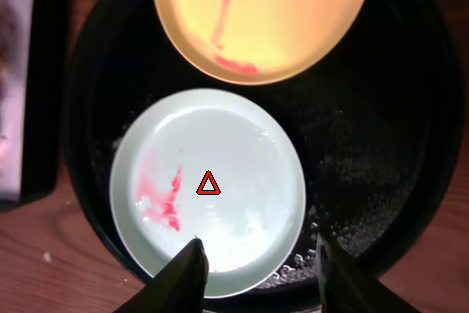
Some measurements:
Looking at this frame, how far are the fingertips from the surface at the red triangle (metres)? 0.174 m
